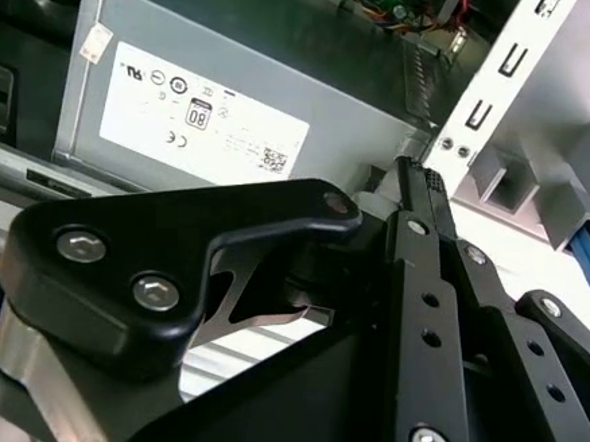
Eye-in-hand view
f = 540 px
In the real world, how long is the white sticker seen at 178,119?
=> Looks like 7.7 cm.
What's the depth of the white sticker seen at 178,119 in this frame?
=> I'd say 21.3 cm.
